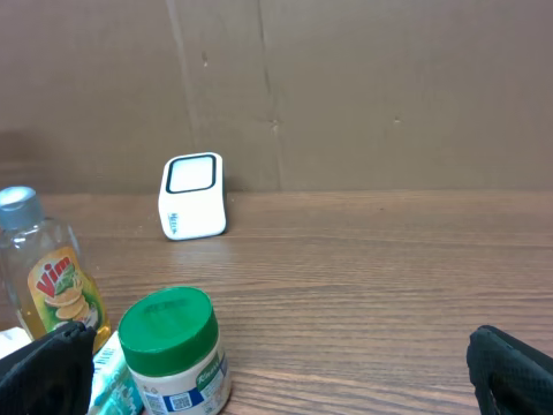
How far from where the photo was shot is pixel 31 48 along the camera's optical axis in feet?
2.182

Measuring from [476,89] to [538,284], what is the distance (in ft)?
0.949

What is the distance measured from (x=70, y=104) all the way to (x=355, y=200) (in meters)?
0.542

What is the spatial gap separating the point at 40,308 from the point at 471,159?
0.575 metres

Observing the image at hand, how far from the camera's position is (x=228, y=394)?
0.290 meters

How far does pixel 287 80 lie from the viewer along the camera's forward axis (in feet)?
1.887

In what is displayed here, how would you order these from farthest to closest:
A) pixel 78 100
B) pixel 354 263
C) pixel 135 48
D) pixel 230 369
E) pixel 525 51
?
pixel 78 100, pixel 135 48, pixel 525 51, pixel 354 263, pixel 230 369

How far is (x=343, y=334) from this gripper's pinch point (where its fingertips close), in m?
0.265

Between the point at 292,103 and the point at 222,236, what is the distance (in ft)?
0.772

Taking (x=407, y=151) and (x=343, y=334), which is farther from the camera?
(x=407, y=151)

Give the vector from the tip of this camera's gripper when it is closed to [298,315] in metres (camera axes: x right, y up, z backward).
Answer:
(0.019, -0.073, -0.276)

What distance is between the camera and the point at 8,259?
0.999ft

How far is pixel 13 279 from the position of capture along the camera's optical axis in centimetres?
30.9

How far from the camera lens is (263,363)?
12.67 inches

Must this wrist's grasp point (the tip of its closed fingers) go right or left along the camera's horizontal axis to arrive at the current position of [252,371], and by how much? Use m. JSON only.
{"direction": "left", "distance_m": 0.023}

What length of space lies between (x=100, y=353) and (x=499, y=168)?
22.54 inches

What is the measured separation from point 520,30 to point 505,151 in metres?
0.166

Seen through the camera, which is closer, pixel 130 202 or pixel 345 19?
pixel 345 19

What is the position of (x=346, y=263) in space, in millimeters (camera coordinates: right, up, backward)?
(83, -66, -441)

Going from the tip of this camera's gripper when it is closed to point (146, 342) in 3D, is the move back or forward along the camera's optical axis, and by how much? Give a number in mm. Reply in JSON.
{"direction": "forward", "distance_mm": 152}

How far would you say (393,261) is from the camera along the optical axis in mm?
432

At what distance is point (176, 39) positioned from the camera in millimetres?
590

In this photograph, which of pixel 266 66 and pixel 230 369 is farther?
pixel 266 66

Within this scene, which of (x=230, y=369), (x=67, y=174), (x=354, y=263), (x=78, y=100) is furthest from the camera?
(x=67, y=174)

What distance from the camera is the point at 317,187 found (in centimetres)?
64.1

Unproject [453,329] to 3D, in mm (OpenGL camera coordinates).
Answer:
(159, -109, -329)

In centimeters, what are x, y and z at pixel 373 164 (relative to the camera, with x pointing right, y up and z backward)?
(15.8, 7.0, -60.0)
